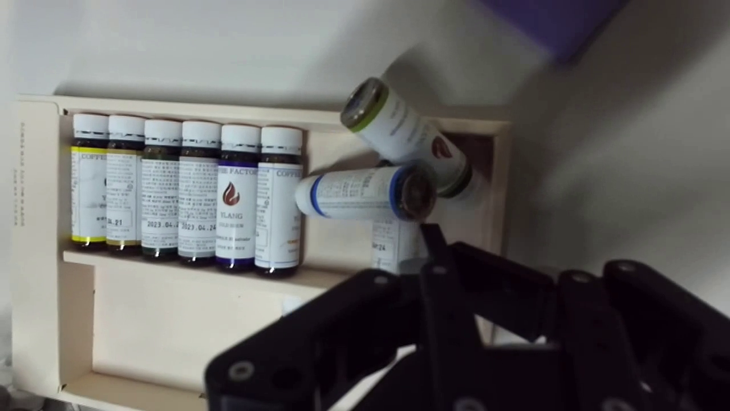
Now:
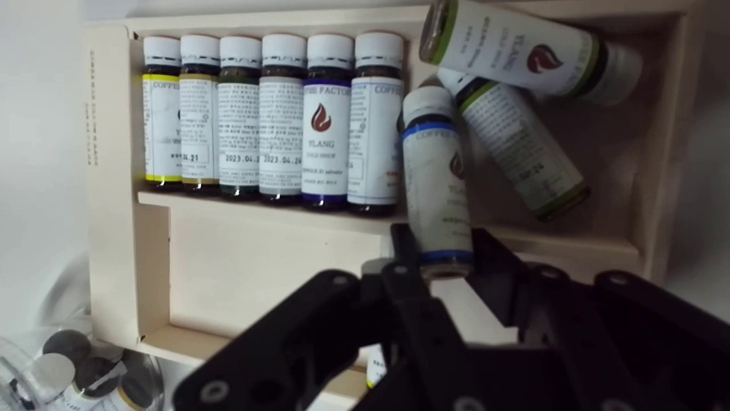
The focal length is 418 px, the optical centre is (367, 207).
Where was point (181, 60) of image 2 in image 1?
[109, 135]
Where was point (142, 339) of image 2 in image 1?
[64, 388]
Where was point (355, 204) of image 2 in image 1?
[261, 267]
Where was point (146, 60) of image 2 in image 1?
[75, 134]
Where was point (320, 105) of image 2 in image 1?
[230, 183]
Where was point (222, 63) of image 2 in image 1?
[146, 141]
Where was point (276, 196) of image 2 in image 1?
[192, 259]
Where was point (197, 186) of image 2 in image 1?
[120, 247]
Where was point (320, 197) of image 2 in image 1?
[231, 261]
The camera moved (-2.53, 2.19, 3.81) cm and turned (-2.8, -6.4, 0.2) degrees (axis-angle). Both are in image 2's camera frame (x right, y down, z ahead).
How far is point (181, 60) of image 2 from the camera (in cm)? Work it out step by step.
In image 1: (109, 135)
Lens distortion: small
Corrected for the turn = (109, 135) rotated by (2.8, 6.4, -0.2) degrees = (167, 119)
Parallax in y = 119 - 60 = 59 px
Pixels from centre = 119 - 207 = -88 px
Depth = (focal length * move down - pixels from centre * move ahead) / parallax = (418 * 2.19 - (-88) * 3.81) / 59 = (915.42 - (-335.28)) / 59 = 1250.7 / 59 = 21.2 cm
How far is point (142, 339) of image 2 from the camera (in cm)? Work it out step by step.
In image 1: (64, 388)
Lens distortion: small
Corrected for the turn = (64, 388) rotated by (2.8, 6.4, -0.2) degrees = (135, 354)
Parallax in y = 354 - 339 = 15 px
Pixels from centre = 354 - 207 = 147 px
Depth = (focal length * move down - pixels from centre * move ahead) / parallax = (418 * 2.19 - 147 * 3.81) / 15 = (915.42 - 560.07) / 15 = 355.35 / 15 = 23.7 cm
